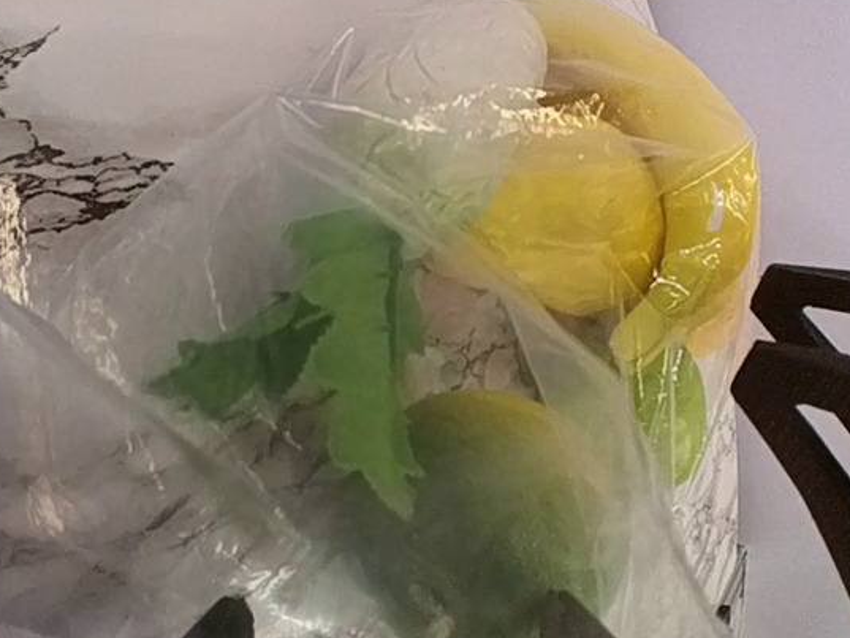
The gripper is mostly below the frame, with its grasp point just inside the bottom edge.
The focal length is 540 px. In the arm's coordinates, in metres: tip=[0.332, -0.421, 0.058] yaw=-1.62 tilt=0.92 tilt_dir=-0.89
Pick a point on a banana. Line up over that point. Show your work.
Banana: pixel (695, 144)
Where the gripper would land: (269, 572)
Gap right in the image: about 0.088 m
Gap up in the image: about 0.117 m
Image right, in the arm's axes = (cos(yaw), sin(yaw)) = (cos(-1.62), sin(-1.62)) = (-0.049, -0.999)
Image up, in the arm's axes = (-sin(yaw), cos(yaw)) = (0.999, -0.049)
Move = gap right * image right + gap up * image up = 0.088 * (-0.049, -0.999) + 0.117 * (0.999, -0.049) = (0.113, -0.094) m
Goal = tip + move = (0.332, -0.421) + (0.113, -0.094) = (0.445, -0.515) m
Distance to move = sqrt(0.113^2 + (-0.094)^2) = 0.147 m
Lined up before moving (within 0.02 m)? 0.147 >= 0.02, so no
